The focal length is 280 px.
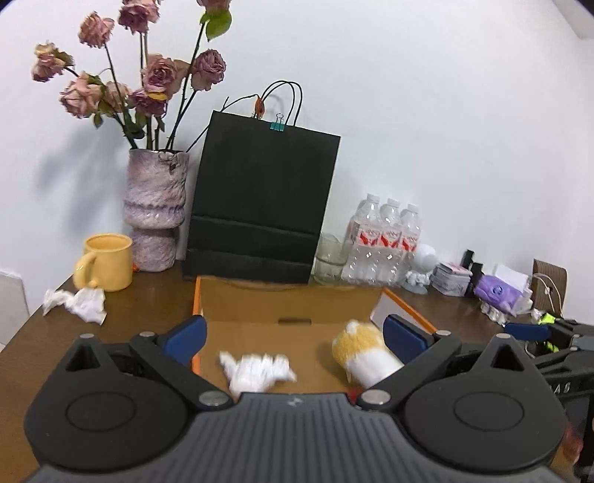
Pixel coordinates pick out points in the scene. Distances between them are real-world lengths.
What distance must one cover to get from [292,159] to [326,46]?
31.9 centimetres

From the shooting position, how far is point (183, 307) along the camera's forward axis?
42.0 centimetres

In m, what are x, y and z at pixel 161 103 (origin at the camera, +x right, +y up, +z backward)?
(-0.204, 0.223, -0.346)

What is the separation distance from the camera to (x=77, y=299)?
315mm

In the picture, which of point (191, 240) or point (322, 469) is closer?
point (322, 469)

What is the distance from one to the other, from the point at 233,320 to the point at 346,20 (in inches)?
28.24

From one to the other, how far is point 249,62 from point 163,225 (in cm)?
39.6

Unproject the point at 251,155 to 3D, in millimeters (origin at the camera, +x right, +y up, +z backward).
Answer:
(-79, 172, -485)

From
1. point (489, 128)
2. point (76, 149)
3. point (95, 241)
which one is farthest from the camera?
point (489, 128)

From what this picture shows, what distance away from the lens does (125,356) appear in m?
0.078

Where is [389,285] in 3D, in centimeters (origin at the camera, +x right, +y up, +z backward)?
(25.7, -9.9, -71.6)

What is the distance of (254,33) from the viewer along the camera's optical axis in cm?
48.2

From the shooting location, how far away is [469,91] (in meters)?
0.622

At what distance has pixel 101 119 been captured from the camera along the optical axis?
1.115 ft

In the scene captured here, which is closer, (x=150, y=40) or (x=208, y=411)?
(x=208, y=411)

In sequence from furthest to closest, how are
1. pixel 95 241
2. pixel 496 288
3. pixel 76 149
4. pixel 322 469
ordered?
pixel 496 288
pixel 76 149
pixel 95 241
pixel 322 469

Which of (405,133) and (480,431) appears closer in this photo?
(480,431)

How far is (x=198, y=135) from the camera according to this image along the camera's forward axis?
1.756ft

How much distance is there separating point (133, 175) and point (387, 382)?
51.6cm

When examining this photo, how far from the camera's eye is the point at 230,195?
0.494m

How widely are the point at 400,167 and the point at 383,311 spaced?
1.280ft

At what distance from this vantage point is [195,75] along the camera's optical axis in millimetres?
357

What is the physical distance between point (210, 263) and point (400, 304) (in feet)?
1.168
